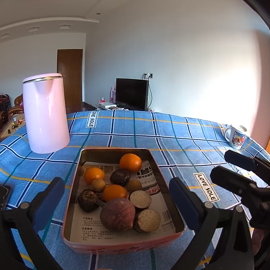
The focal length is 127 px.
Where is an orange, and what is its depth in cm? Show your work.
Position in the image: (131, 162)
Opposite edges: (121, 158), (141, 166)
Span in the image = sqrt((141 - 121)**2 + (166 - 158)**2) = 22 px
Actual span ~ 4.5 cm
Distance from the camera = focal length * actual span / span in the image = 127 * 4.5 / 22 = 26.0 cm
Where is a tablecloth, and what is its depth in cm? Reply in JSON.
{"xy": [172, 133], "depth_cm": 44.1}
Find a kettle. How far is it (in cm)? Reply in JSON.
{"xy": [45, 112], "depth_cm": 28.2}
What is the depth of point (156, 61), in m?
1.438
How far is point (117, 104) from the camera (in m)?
2.226
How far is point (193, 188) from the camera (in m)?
0.221
